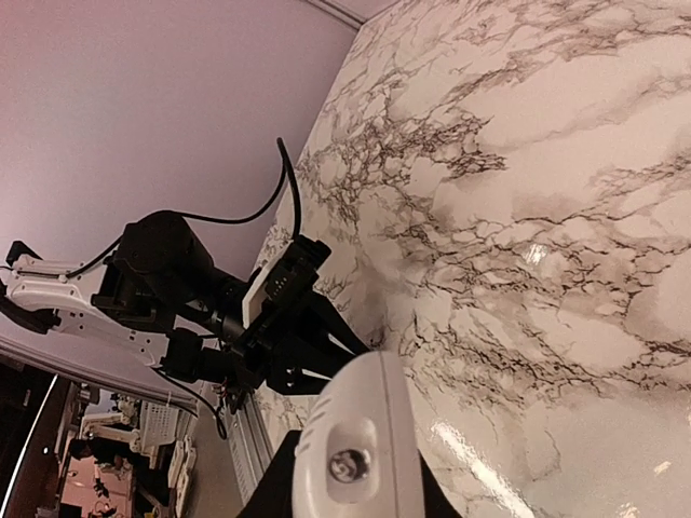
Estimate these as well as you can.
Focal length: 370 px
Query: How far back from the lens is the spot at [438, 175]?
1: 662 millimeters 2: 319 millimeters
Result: 2: 319 millimeters
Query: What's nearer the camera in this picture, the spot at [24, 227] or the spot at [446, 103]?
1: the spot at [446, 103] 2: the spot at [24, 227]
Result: 1: the spot at [446, 103]
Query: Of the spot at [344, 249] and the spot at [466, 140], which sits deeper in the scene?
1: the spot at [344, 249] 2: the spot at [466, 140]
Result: 1: the spot at [344, 249]
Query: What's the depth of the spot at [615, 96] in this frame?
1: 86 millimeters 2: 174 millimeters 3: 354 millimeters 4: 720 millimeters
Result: 2: 174 millimeters
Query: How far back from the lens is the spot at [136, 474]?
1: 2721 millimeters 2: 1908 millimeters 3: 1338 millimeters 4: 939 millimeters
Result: 1: 2721 millimeters
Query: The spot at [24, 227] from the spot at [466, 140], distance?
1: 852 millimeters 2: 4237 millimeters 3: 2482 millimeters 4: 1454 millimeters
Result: 1: 852 millimeters
